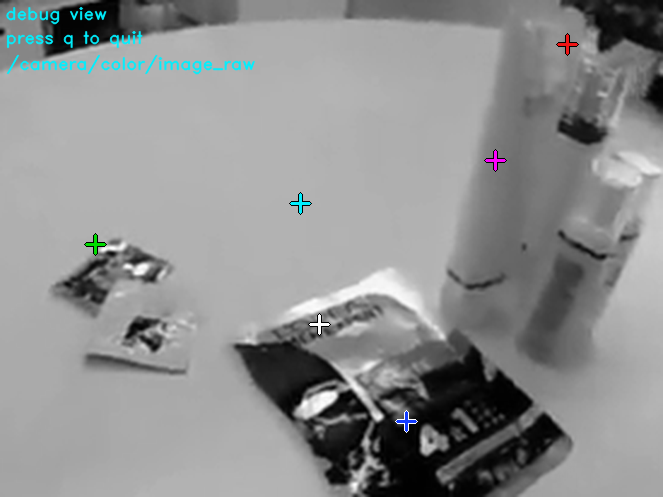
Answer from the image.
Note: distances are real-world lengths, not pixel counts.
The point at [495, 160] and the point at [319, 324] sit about 13 cm from each other.
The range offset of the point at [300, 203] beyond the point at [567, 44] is 19 cm.
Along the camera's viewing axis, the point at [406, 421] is 23 cm out.
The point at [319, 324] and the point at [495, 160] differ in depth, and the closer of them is the point at [495, 160].
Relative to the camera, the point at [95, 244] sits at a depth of 35 cm.
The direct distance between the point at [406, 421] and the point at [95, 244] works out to 25 cm.
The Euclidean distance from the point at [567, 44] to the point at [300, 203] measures 24 cm.
